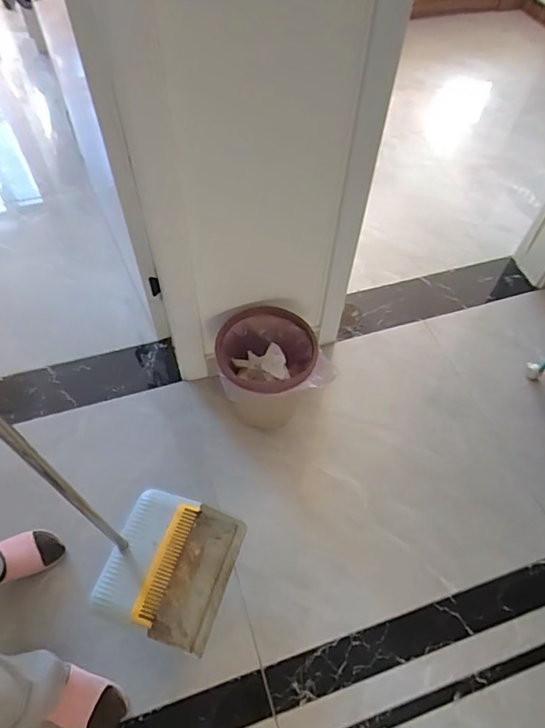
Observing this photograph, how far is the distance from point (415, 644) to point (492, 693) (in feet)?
0.588

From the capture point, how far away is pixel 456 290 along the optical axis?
1760mm

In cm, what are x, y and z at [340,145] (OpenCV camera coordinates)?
(15.6, -49.9, 111.5)

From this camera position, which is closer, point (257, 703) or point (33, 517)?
point (257, 703)

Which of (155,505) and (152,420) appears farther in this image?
(152,420)

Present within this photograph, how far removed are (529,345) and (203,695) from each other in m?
1.289

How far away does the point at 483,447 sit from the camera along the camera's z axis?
1.446m

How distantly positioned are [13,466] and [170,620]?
2.191 feet

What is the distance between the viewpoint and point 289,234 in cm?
133.1

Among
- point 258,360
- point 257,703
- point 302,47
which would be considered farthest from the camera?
point 258,360

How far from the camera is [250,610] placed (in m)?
1.132

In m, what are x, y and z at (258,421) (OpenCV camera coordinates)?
(-0.038, 0.164, 1.386)

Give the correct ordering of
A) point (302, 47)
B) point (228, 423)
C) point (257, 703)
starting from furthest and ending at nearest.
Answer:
point (228, 423) → point (257, 703) → point (302, 47)

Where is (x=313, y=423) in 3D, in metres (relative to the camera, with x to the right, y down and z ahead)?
(0.117, 0.169, 1.374)

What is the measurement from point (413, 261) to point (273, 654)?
1.398m

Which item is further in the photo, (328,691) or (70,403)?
(70,403)

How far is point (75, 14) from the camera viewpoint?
83.4 centimetres

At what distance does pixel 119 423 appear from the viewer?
1.376 m

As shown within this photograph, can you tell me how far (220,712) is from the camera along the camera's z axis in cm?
101.2

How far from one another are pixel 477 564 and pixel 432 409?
1.487ft

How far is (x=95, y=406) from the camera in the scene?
140.2 centimetres

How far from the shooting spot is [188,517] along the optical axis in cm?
104.3

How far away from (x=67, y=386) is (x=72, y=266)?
605 millimetres
